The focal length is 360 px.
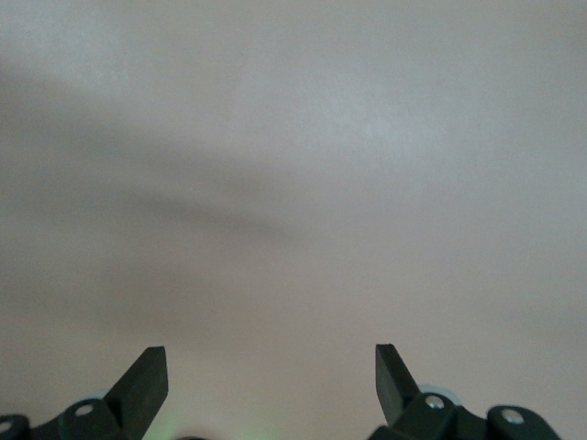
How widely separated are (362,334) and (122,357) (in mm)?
413

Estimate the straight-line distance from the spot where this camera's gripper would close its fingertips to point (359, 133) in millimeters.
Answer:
417

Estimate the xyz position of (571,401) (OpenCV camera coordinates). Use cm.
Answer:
(47.4, 30.9, 60.6)

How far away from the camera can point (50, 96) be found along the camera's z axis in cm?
51.7

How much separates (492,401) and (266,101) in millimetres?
628

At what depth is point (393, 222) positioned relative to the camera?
0.548 meters

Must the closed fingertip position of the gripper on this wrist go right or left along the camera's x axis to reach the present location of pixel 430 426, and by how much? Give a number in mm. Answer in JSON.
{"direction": "right", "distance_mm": 47}

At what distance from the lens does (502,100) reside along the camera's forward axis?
0.506m

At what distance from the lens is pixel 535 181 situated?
53.0 centimetres

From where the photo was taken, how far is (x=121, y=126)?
1.721 feet

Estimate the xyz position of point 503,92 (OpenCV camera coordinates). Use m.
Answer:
(0.298, -0.185, 0.503)

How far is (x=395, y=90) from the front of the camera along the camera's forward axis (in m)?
0.506

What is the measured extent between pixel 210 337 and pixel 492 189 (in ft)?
1.666

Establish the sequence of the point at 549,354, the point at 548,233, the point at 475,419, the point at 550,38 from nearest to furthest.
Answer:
the point at 475,419
the point at 550,38
the point at 548,233
the point at 549,354

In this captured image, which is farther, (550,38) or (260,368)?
(260,368)

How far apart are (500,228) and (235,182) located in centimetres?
41.5

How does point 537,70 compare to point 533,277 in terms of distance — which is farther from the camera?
point 533,277

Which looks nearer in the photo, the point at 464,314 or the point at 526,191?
the point at 526,191

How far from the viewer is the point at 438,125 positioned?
516 mm

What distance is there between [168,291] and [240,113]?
0.309 meters

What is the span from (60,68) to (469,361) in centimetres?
78.7

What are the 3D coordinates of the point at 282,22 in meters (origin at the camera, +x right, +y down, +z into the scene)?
(-0.019, -0.277, 0.490)

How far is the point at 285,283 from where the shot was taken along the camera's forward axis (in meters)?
0.573

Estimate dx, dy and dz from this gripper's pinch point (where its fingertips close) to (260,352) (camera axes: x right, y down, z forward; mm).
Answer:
(-50, 162, 436)

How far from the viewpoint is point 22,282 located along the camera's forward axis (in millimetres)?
581

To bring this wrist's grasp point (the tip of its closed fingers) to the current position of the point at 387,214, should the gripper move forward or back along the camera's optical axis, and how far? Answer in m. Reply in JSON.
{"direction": "forward", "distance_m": 0.382}

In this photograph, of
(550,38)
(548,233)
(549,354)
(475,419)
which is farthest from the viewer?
(549,354)
